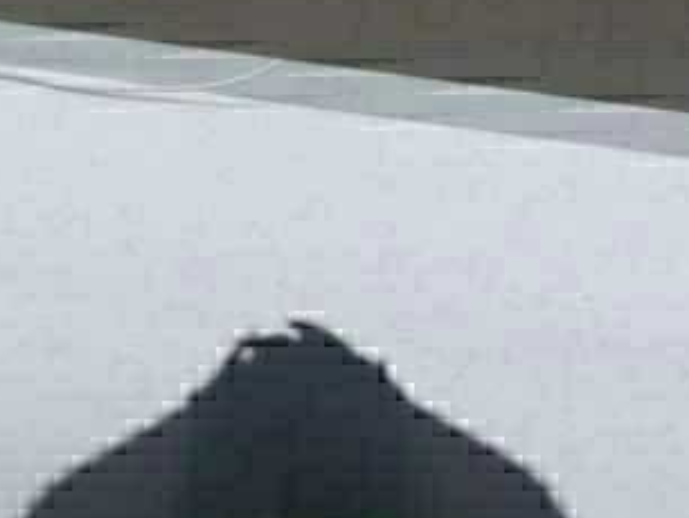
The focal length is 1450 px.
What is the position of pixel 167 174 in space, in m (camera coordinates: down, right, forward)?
(-0.042, -0.088, 0.722)

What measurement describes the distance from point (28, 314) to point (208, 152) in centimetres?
12.8

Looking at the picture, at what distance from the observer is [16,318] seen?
665 mm

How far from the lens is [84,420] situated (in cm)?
62.7

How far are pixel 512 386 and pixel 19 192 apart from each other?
26.4 centimetres

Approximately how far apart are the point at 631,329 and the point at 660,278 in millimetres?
35

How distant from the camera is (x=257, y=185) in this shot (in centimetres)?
71.6

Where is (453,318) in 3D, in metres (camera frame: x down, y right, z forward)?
(0.027, 0.050, 0.660)

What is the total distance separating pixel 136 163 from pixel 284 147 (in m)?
0.07

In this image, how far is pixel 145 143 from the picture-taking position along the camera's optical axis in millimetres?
736

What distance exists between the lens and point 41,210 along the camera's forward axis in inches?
27.88

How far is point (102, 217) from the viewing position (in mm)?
705

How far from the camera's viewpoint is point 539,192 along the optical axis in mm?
707

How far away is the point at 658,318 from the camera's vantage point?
0.66 metres

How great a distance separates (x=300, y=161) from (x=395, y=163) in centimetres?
4.8

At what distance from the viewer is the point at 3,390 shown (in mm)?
638

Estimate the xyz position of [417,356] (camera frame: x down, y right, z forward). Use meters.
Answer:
(0.044, 0.033, 0.646)

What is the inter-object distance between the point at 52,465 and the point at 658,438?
25.8cm
